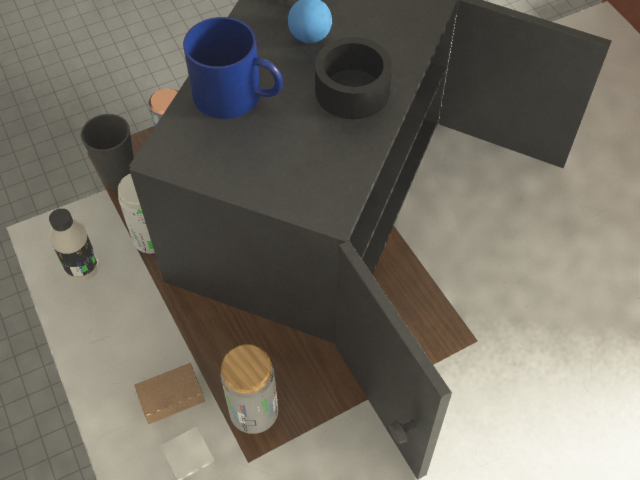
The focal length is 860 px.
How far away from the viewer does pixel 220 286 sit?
122.1 cm

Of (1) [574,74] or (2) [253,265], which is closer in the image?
(2) [253,265]

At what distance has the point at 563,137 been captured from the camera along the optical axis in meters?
1.339

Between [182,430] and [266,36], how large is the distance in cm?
54.6

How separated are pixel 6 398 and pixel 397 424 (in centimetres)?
136.9

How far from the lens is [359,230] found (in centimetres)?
116.3

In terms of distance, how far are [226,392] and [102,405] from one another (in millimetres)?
217

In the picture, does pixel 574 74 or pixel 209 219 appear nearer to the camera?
pixel 209 219

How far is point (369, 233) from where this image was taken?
1160 millimetres

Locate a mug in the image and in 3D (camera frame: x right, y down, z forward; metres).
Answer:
(228,82), at (-0.111, -0.191, 1.047)

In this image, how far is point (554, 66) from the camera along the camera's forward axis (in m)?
1.238

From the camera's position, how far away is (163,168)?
105.7 centimetres

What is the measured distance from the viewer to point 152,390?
1157mm

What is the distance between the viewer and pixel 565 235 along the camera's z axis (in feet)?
4.350

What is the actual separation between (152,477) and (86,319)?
261mm

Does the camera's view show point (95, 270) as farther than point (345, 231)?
Yes

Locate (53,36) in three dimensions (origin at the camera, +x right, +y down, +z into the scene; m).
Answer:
(-0.848, -0.647, 2.745)

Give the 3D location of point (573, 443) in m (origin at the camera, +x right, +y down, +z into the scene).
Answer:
(0.336, 0.270, 1.145)

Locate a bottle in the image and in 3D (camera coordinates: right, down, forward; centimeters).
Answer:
[72,246], at (-34.6, 0.9, 120.8)
